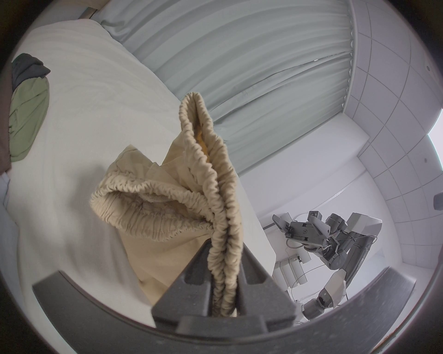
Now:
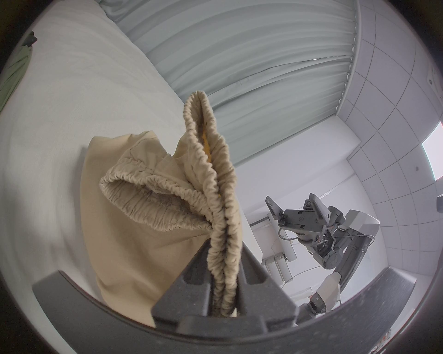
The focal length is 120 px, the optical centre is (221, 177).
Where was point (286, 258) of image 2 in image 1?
[300, 260]
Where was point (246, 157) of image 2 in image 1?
[256, 161]
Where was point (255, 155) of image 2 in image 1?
[265, 159]
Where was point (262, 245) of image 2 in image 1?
[275, 248]
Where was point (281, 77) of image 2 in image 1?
[285, 82]
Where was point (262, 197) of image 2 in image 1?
[274, 200]
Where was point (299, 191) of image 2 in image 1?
[311, 192]
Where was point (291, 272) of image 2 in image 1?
[306, 273]
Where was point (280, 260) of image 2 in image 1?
[294, 262]
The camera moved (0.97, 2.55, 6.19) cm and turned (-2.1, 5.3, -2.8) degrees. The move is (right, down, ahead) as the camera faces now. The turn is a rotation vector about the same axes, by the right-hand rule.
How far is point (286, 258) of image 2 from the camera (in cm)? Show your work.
Same point in image 1: (300, 260)
Lens distortion: too large to triangulate
Depth ≈ 181.0 cm
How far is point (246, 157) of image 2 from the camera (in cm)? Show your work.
Same point in image 1: (256, 161)
Lens distortion: small
Corrected for the turn = (256, 161) rotated by (2.1, -5.3, 2.8) degrees = (245, 158)
Parallax in x = 245 − 246 = -1 px, too small to triangulate
Depth ≈ 209.3 cm
